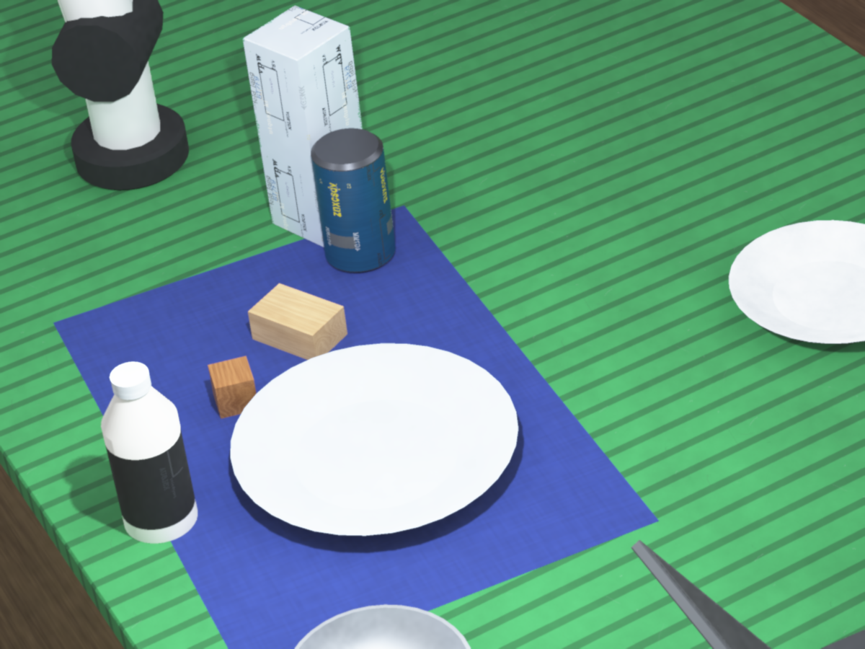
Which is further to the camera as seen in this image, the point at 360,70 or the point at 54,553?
the point at 54,553

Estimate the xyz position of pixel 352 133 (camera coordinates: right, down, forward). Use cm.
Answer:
(-7.3, -17.3, 204.5)

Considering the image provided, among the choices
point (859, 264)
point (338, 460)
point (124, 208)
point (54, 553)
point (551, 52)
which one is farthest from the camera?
point (54, 553)

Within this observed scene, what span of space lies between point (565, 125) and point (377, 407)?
17.89 inches

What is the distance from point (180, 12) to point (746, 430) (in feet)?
3.042

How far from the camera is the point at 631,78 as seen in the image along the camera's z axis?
2.303 metres

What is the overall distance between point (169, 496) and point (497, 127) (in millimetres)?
627

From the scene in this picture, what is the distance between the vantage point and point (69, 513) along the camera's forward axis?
1.860 m

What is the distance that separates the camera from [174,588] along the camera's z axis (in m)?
1.781

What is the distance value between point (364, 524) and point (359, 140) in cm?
40.5

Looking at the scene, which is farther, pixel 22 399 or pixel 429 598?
pixel 22 399

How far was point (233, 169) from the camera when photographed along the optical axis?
7.337 feet

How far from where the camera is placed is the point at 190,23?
8.092 feet

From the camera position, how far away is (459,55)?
2.367 metres

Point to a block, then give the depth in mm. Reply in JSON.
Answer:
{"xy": [298, 322], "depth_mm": 1982}

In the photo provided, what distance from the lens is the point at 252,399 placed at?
1915mm

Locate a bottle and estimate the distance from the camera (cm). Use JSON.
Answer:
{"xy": [148, 458], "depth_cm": 176.7}

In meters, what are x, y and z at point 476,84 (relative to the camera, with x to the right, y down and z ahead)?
(0.045, -0.246, 2.319)

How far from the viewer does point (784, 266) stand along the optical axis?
202.6 centimetres
